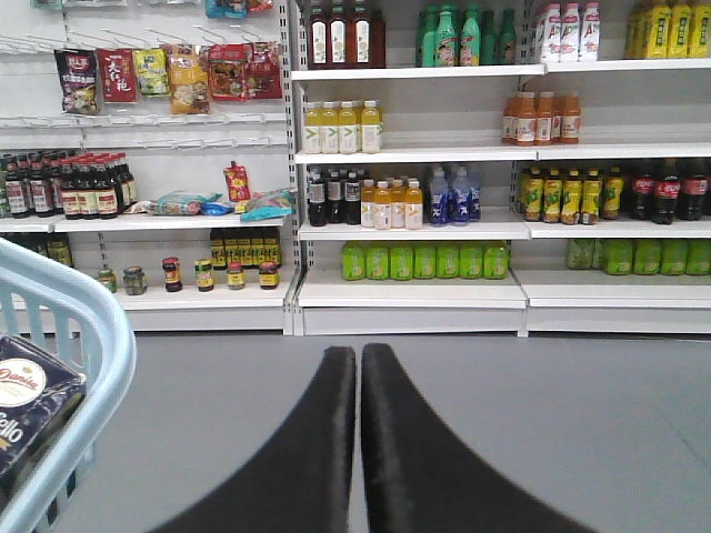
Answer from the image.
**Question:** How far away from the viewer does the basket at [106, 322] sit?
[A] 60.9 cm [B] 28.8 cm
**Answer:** [B] 28.8 cm

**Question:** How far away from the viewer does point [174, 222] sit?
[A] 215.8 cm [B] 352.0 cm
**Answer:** [A] 215.8 cm

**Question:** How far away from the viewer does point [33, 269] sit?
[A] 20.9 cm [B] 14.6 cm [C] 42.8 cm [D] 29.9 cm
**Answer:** [D] 29.9 cm

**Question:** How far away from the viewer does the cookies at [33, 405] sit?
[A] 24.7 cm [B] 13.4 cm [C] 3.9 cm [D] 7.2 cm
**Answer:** [A] 24.7 cm

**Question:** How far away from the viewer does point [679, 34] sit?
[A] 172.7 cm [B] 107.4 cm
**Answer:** [A] 172.7 cm

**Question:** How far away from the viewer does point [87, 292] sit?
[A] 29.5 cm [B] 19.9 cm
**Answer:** [A] 29.5 cm

